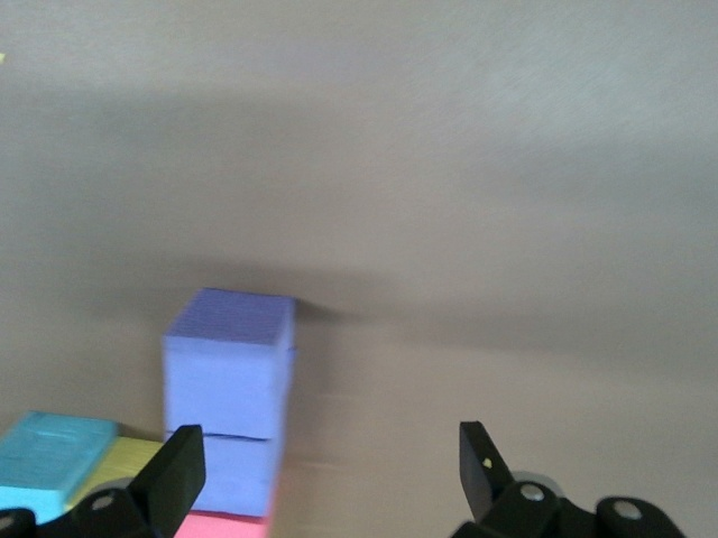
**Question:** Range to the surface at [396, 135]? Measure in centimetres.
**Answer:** 24.1 cm from the camera.

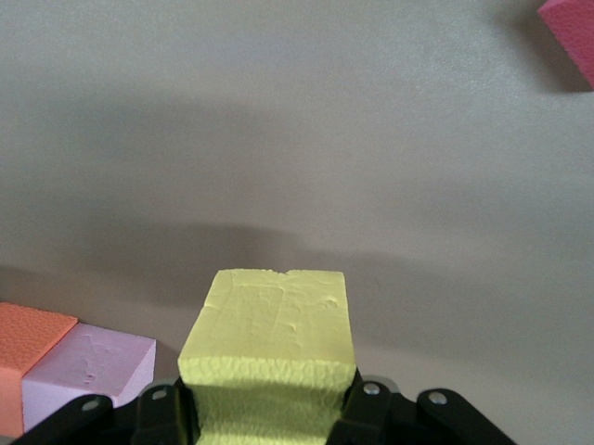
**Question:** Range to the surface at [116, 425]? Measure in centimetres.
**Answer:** 10.5 cm from the camera.

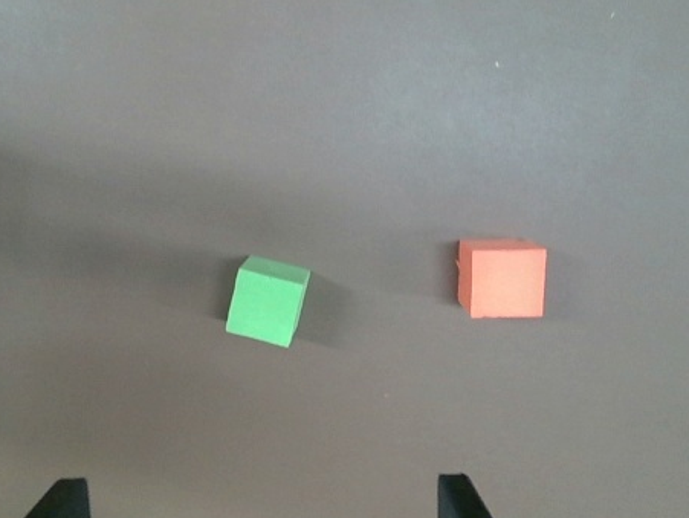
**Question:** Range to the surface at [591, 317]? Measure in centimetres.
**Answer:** 57.2 cm from the camera.

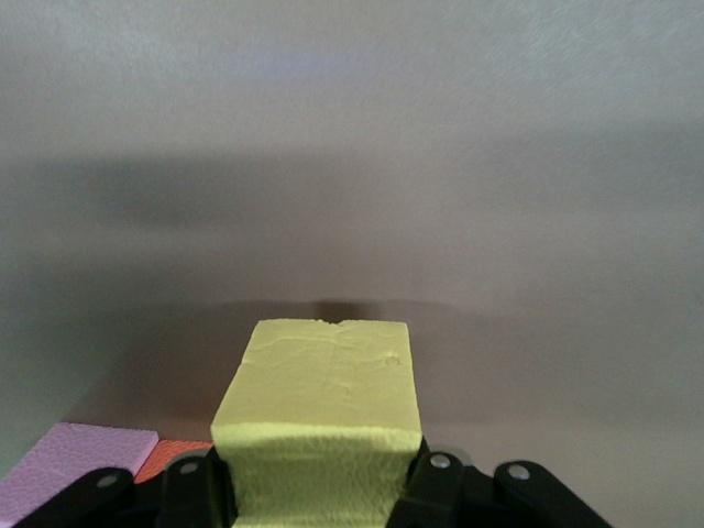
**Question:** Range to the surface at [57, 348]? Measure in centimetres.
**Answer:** 22.9 cm from the camera.

